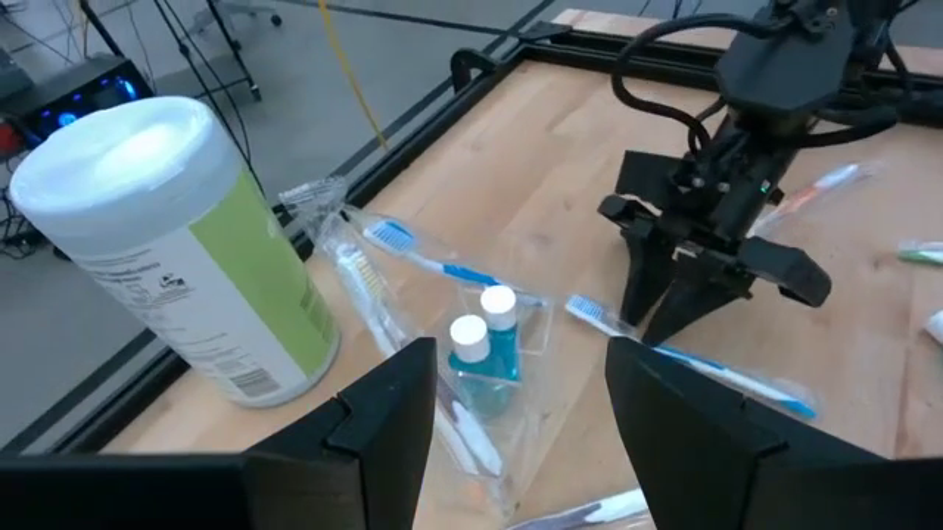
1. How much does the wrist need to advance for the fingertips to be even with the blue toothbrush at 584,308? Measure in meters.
0.266
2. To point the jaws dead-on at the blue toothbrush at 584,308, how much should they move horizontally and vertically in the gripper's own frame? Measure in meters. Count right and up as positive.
+0.079, -0.110
